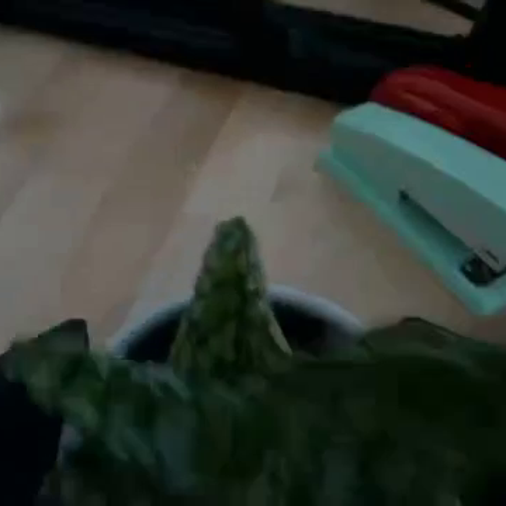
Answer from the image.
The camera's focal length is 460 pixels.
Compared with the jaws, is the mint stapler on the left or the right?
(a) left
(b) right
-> (b) right
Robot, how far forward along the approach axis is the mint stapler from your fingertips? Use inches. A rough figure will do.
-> 3 inches
